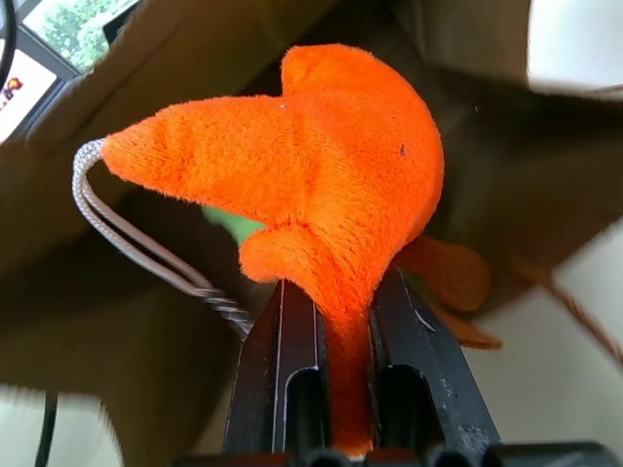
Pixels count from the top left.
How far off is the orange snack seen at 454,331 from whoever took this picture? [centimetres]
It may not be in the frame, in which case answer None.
None
How far is the orange plush toy seen at 330,164 from me, looking through this camera? [centimetres]
It may not be in the frame, in which case answer None.
approx. 8.5cm
Measure the straight-line distance from the surface at 391,351 to the surface at 357,378. [centimetres]
approx. 1.3cm
How far are the surface at 279,216 and the surface at 403,104 from each other? [centimetres]
approx. 5.2cm
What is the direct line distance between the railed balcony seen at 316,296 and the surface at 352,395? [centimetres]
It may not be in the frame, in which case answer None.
None
